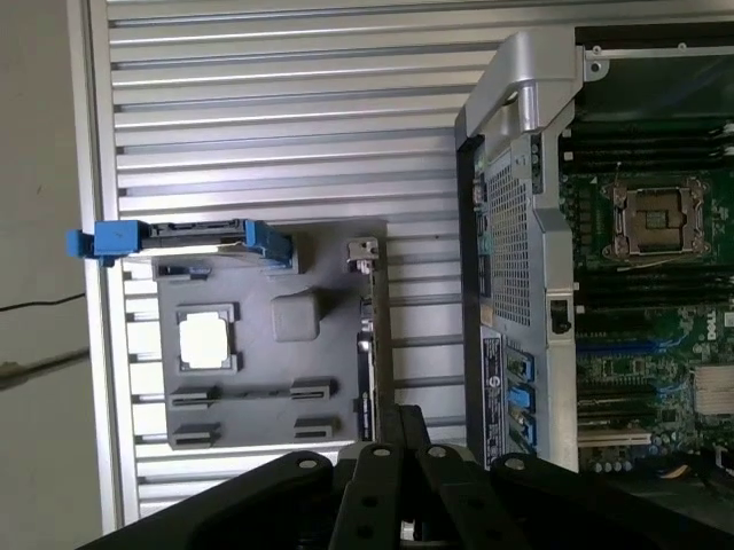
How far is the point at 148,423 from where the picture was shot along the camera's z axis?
43.3 cm

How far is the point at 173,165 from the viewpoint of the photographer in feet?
1.411

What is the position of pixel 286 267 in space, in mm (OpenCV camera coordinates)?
(-71, -11, 396)

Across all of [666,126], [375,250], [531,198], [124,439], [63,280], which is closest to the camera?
[531,198]

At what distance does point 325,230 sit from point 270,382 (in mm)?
151

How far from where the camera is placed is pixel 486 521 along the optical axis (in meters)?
0.081

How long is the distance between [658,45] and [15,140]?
151.9 cm

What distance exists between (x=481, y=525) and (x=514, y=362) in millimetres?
256

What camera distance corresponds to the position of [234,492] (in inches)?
3.71

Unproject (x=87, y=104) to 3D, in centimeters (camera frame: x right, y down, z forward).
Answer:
(-26.6, -16.7, 42.6)

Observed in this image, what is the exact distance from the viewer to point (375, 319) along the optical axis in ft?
1.160

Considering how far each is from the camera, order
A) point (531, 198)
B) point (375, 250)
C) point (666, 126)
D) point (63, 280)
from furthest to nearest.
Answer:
point (63, 280) → point (666, 126) → point (375, 250) → point (531, 198)

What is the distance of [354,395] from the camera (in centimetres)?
42.8

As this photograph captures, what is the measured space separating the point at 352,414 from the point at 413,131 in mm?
274

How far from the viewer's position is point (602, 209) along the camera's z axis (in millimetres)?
409

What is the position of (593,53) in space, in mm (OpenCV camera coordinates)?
(131, -131, 260)

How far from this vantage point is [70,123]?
1227mm

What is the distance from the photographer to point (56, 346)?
1.247 m

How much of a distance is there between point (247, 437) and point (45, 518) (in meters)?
1.272

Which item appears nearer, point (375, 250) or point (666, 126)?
point (375, 250)

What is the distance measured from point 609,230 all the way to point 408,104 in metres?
0.219

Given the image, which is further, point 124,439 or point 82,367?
point 82,367

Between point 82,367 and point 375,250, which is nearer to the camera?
point 375,250
